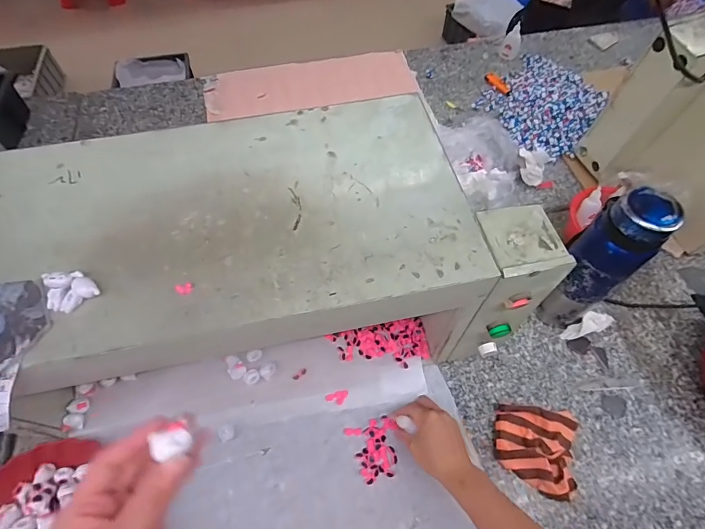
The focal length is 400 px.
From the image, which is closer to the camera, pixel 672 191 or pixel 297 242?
pixel 297 242

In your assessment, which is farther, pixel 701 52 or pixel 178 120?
pixel 178 120

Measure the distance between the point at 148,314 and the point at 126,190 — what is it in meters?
0.17

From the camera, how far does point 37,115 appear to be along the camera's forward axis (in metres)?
0.95

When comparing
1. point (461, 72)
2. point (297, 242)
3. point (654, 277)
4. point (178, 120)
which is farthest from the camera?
point (461, 72)

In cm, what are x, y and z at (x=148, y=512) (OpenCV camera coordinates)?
(-12.3, 15.0, 23.9)

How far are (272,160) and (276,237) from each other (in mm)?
113

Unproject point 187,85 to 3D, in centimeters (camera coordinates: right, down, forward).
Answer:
(-42.8, -46.3, 101.9)

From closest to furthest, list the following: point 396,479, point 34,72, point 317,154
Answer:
point 317,154
point 396,479
point 34,72

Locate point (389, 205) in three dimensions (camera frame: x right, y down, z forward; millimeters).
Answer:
(41, -66, 439)

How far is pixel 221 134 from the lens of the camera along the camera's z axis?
0.51m

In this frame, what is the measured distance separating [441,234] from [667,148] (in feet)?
1.96

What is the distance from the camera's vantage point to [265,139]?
496 mm

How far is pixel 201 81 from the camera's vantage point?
1.02 meters

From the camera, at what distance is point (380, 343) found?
0.64 meters

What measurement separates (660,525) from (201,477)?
629 millimetres

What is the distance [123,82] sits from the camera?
2043 mm

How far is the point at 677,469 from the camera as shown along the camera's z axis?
56.7cm

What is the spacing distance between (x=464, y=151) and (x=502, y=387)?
491mm

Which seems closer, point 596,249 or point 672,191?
point 596,249

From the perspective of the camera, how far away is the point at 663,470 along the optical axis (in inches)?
22.32

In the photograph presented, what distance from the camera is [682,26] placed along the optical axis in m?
0.62

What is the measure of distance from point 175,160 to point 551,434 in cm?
63.8
